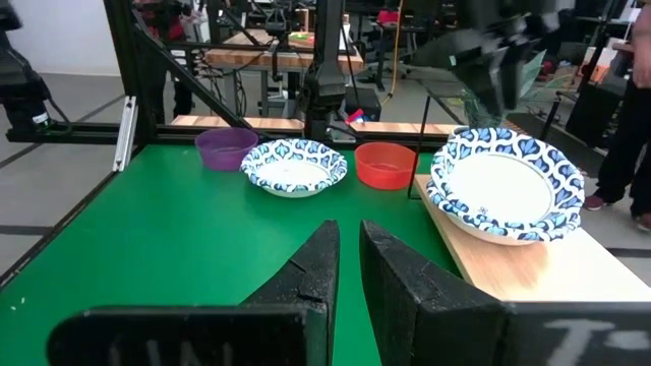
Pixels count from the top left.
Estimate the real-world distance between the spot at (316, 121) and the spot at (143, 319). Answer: Taking depth into account, the spot at (316, 121) and the spot at (143, 319) are 68.0 cm apart.
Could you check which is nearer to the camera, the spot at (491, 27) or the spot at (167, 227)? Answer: Between the spot at (491, 27) and the spot at (167, 227), the one that comes first in depth is the spot at (491, 27).
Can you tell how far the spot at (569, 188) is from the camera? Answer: The spot at (569, 188) lies at roughly 41.7 cm from the camera.
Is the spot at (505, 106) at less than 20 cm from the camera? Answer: Nope
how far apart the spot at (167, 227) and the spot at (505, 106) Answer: The spot at (505, 106) lies at a distance from the spot at (167, 227) of about 47.6 cm.
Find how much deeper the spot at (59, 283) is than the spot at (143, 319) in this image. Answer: The depth of the spot at (59, 283) exceeds that of the spot at (143, 319) by 34.9 cm.
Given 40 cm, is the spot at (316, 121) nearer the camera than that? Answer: Nope
